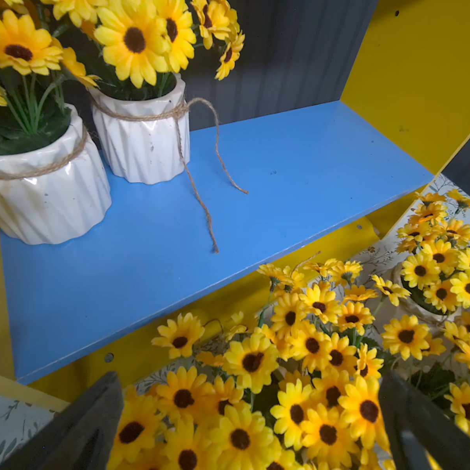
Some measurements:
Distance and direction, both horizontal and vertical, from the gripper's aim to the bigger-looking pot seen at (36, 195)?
Left by 149 millimeters, up by 28 millimeters.
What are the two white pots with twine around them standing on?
They are standing on a blue shelf.
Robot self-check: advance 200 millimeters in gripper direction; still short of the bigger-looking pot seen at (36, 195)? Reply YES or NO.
NO.
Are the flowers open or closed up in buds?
The flowers are open.
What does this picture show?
It shows two white pots of yellow flowers on a blue shelf, with more yellow flowers below and dark gripper fingers at the bottom edge.
